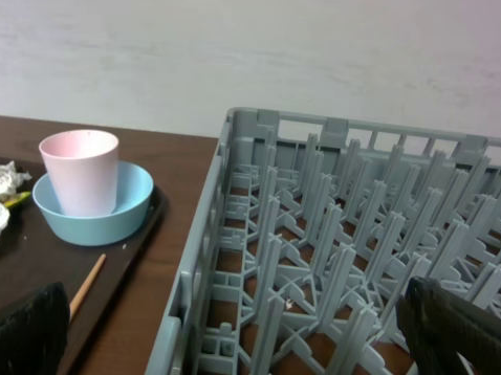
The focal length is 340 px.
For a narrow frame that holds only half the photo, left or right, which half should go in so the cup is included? left
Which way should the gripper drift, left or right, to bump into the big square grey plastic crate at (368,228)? right
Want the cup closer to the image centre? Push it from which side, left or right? left
